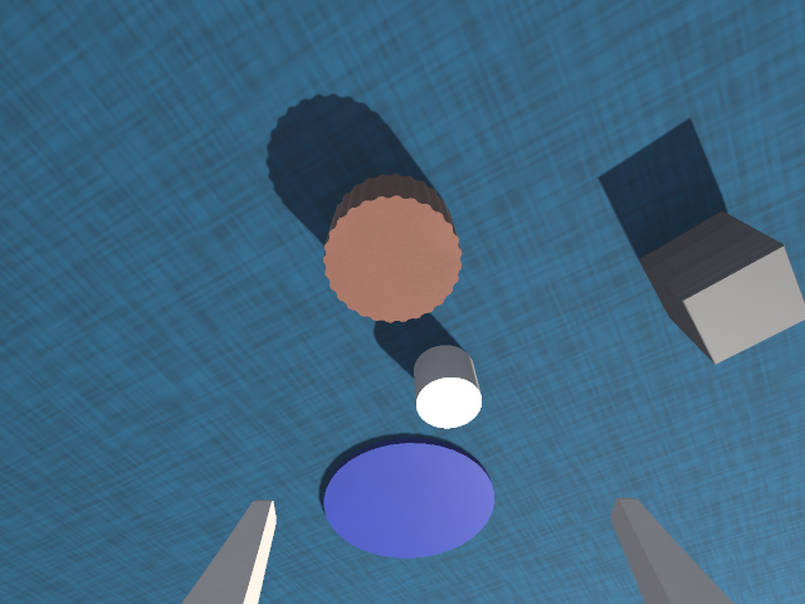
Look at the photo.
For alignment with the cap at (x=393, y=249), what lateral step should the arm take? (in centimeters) left 1.1
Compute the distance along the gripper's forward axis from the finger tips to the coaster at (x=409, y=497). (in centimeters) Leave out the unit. 12.4
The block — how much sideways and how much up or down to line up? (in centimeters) right 11.3, then up 0.1
